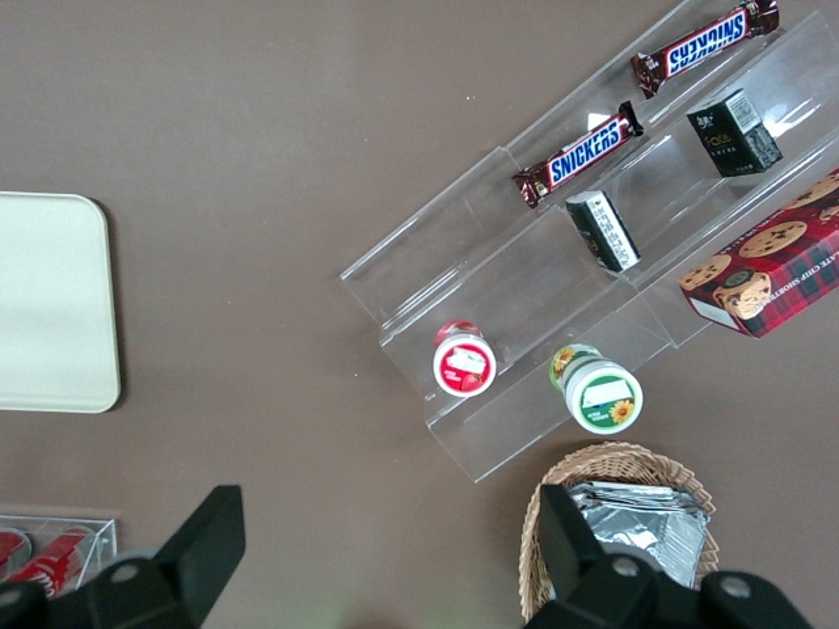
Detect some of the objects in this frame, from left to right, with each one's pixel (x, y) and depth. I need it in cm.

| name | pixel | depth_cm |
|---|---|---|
| white red-label container | [464, 364] | 40.9 |
| clear plastic bin | [476, 252] | 59.2 |
| chocolate bar | [535, 182] | 50.9 |
| chocolate bar | [593, 214] | 43.2 |
| white green-label container | [601, 395] | 37.4 |
| wicker basket | [618, 461] | 62.6 |
| silver foil package | [669, 524] | 57.8 |

